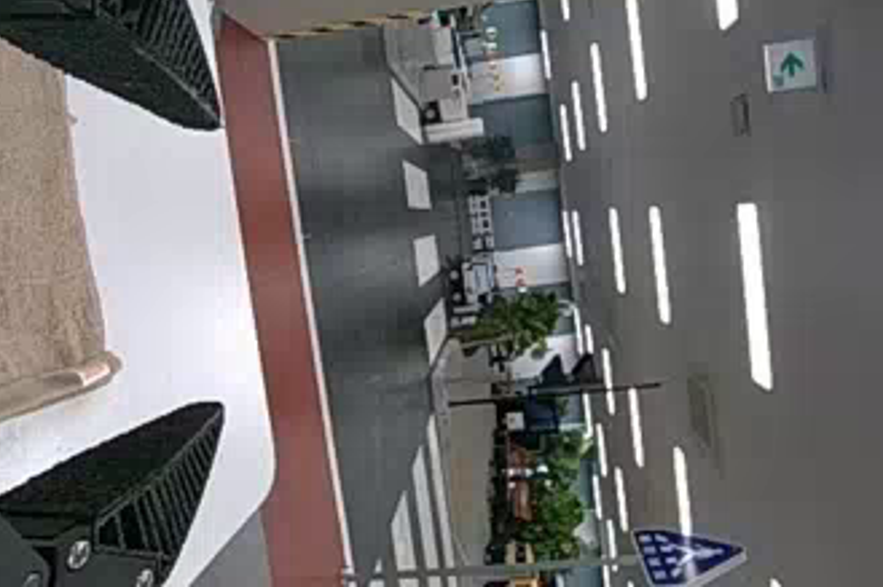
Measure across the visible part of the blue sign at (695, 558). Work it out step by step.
Physical size ≈ 45.8 cm
Opposite edges: (642, 558), (744, 558)
Size in pixels = 744 − 642 = 102 px
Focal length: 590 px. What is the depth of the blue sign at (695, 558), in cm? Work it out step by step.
Distance from the camera = focal length × physical size ÷ size in pixels = 590 × 45.8 ÷ 102 = 264.9 cm
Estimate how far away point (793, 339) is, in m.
3.47
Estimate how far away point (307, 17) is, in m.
2.62
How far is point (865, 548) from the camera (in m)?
2.94
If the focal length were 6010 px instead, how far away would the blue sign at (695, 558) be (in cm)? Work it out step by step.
Distance from the camera = focal length × physical size ÷ size in pixels = 6010 × 45.8 ÷ 102 = 2698.6 cm
